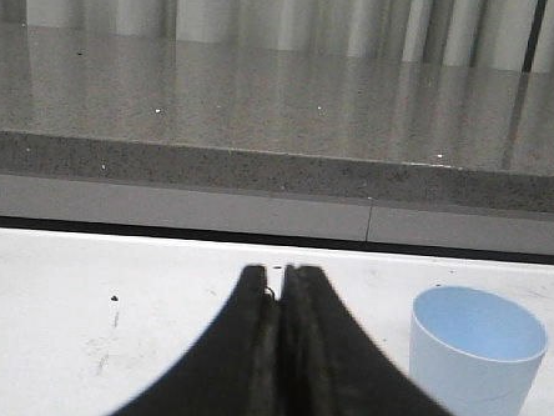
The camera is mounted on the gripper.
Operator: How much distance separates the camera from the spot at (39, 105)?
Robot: Looks like 64.6 centimeters.
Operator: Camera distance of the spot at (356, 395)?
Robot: Looks like 7.6 centimeters.
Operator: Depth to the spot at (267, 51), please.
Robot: 114.7 centimeters.
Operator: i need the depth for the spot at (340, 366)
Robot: Around 8.4 centimeters.
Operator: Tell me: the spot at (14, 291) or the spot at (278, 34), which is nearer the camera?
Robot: The nearer one is the spot at (14, 291).
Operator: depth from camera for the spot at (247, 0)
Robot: 117.8 centimeters, roughly.
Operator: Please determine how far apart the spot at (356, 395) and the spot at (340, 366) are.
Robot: Around 0.8 centimeters.
